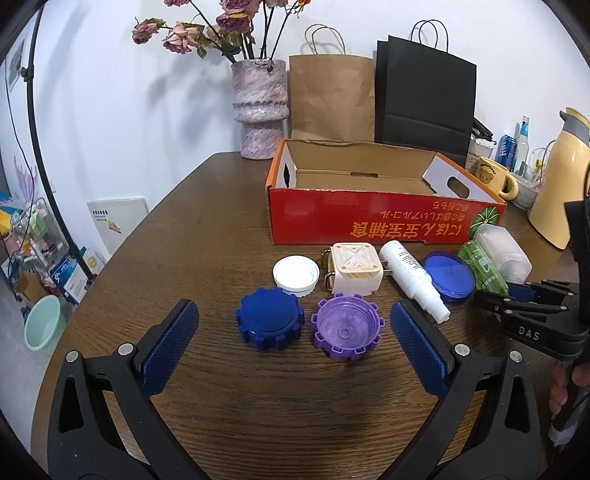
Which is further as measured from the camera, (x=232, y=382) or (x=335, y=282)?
(x=335, y=282)

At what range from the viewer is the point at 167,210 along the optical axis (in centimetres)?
32.6

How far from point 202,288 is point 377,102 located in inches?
20.84

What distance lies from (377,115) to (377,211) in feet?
1.21

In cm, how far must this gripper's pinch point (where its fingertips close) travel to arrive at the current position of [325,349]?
5.3

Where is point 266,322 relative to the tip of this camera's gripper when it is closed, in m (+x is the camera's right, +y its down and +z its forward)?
(-0.019, 0.029, 0.026)

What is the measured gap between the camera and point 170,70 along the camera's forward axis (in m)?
0.46

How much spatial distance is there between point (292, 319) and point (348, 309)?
0.143 ft

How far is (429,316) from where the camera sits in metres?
0.17

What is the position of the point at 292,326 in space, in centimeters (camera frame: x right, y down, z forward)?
(-0.1, 6.7, 15.4)

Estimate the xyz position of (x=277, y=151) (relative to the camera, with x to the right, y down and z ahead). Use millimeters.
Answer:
(-24, -120, 316)

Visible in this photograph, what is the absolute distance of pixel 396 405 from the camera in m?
0.11

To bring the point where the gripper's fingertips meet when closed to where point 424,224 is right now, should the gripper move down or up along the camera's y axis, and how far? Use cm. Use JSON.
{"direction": "up", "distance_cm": 4.5}

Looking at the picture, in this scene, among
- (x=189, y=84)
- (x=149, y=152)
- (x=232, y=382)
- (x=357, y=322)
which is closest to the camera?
(x=232, y=382)

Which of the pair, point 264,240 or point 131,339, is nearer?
point 131,339

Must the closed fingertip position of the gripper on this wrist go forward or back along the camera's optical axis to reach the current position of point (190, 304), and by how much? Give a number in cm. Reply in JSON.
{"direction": "back", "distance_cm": 3.2}

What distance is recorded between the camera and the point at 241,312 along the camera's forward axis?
0.16 metres

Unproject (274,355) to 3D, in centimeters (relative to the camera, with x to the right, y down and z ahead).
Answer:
(-1.4, 8.9, 15.1)

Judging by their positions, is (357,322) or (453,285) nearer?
(357,322)

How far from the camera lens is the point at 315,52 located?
433mm

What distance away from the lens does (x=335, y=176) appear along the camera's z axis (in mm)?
418

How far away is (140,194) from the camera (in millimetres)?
706

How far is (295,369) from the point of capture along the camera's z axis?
14.2cm

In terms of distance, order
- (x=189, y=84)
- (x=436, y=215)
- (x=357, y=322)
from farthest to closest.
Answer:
(x=189, y=84)
(x=436, y=215)
(x=357, y=322)

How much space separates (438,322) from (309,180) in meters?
0.32

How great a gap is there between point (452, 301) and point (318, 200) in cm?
16.9
